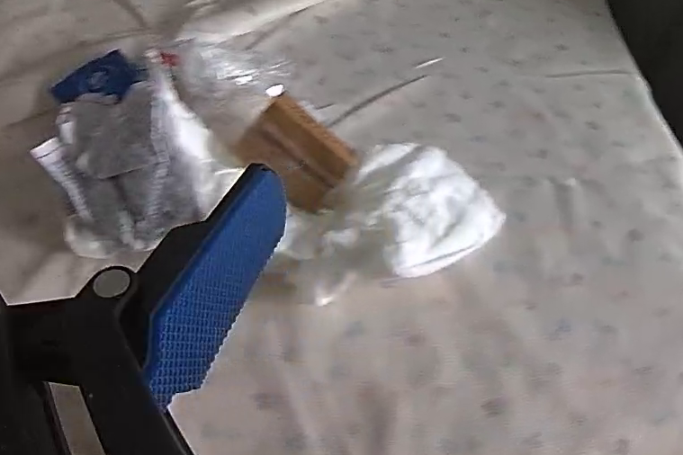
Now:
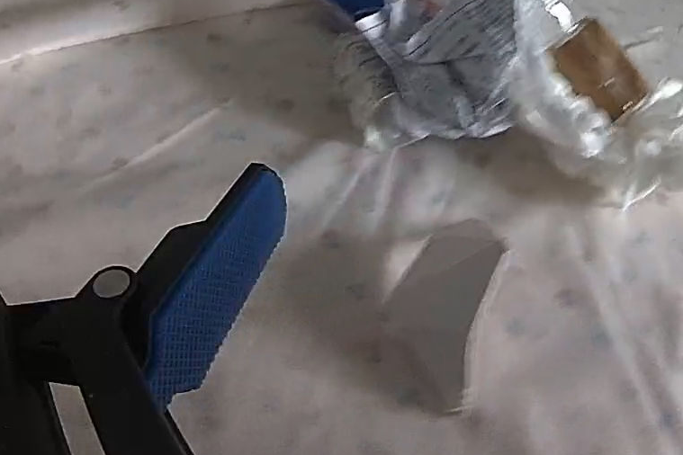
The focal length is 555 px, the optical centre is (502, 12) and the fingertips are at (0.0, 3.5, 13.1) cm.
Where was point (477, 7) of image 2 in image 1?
[124, 121]
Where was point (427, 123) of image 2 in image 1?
[101, 242]
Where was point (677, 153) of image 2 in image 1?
[376, 238]
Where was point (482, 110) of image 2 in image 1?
[143, 225]
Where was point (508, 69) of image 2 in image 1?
[157, 182]
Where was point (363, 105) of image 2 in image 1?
[66, 222]
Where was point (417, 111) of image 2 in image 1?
[92, 230]
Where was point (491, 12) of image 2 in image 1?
[135, 125]
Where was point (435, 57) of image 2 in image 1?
[105, 173]
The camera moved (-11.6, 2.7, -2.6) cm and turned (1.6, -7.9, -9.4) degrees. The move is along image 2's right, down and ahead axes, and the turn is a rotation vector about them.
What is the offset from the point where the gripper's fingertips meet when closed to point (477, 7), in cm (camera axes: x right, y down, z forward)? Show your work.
Same point in image 1: (124, 121)
Lens distortion: too large to triangulate
Estimated depth ≈ 21.9 cm
Right of the camera = (x − centre x) × depth / focal length = (477 − 502) × 21.9 / 555 = -1.0 cm
Down from the camera = (y − centre y) × depth / focal length = (7 − 12) × 21.9 / 555 = -0.2 cm
From the fingertips = (right, down, depth) − fingertips = (-1.0, -0.2, 21.9) − (0.0, 3.5, 13.1) = (-1.0, -3.7, 8.8) cm
Would the fingertips close on that exact spot? no
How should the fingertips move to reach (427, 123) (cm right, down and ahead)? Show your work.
Same point in image 1: (101, 242)
Lens distortion: too large to triangulate
Estimated depth ≈ 20.7 cm
Right of the camera = (x − centre x) × depth / focal length = (427 − 502) × 20.7 / 555 = -2.8 cm
Down from the camera = (y − centre y) × depth / focal length = (123 − 12) × 20.7 / 555 = 4.1 cm
From the fingertips = (right, down, depth) − fingertips = (-2.8, 4.1, 20.7) − (0.0, 3.5, 13.1) = (-2.8, 0.6, 7.6) cm
Would the fingertips close on that exact spot? no
